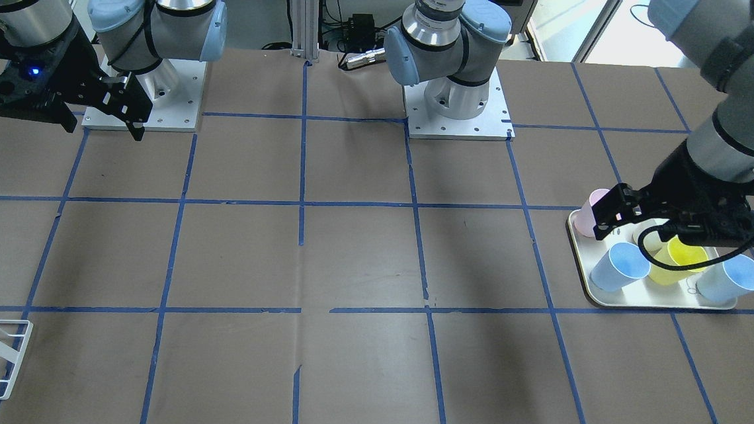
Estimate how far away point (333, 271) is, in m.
0.90
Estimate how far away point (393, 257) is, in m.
0.91
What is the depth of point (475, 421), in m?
0.77
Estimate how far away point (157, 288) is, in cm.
86.0
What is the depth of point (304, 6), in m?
1.07
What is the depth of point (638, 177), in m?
1.05
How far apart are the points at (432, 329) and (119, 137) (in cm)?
79.7
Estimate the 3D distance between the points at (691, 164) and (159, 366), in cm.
80.3
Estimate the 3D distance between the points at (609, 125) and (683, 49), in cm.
75.6
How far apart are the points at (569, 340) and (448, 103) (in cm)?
57.7
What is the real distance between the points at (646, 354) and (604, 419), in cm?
16.0
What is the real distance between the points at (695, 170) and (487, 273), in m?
0.46
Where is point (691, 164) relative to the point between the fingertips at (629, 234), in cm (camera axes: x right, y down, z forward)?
-2.8, -7.2, -14.8
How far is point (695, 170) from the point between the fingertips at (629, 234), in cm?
17.0
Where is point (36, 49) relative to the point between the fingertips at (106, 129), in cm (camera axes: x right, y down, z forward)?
1.7, -3.6, -16.8
